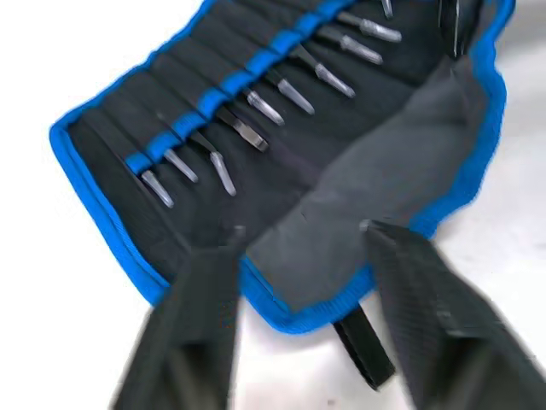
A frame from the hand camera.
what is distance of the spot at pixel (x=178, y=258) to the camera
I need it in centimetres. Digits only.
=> 14.4
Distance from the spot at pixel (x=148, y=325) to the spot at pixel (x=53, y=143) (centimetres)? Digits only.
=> 16.6
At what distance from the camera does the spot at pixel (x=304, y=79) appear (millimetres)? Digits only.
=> 167
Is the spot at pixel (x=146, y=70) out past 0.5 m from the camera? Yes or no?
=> no
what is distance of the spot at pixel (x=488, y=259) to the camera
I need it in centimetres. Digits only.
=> 12.3
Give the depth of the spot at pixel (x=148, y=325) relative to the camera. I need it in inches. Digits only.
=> 2.5
